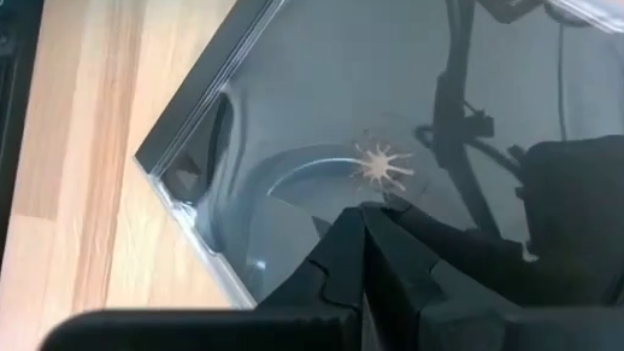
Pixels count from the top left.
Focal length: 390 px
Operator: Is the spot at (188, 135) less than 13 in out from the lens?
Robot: yep
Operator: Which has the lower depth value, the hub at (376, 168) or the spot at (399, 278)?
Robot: The spot at (399, 278) is closer to the camera.
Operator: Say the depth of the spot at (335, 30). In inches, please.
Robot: It's 5.2 in away.
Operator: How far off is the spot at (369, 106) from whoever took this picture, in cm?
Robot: Depth: 12.8 cm.
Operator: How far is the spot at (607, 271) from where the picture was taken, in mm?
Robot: Roughly 102 mm.
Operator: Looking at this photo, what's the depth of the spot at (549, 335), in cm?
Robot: Estimated at 3.3 cm.
